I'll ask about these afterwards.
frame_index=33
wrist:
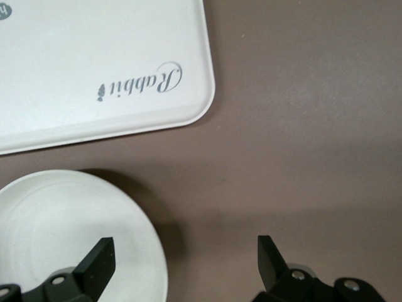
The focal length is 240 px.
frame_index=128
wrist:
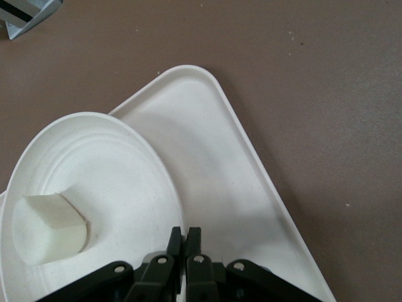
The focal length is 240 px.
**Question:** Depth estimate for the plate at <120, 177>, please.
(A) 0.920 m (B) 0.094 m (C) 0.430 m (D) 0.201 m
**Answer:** (D)

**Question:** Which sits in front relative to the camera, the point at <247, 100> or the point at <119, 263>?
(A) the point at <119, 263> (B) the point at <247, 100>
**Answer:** (A)

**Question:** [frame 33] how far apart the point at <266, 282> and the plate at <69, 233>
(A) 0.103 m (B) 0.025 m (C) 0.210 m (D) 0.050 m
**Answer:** (C)

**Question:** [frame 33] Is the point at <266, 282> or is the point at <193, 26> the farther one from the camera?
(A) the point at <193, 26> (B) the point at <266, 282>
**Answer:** (A)

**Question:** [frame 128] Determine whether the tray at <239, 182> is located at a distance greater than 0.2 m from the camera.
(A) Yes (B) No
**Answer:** (B)

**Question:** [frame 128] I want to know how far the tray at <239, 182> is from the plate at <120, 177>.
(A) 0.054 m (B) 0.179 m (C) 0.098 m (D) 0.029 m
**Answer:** (C)

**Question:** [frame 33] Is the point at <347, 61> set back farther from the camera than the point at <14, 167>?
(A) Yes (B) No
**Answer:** (B)

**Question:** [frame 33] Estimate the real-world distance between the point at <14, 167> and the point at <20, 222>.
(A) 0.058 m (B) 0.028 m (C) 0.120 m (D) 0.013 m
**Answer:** (A)

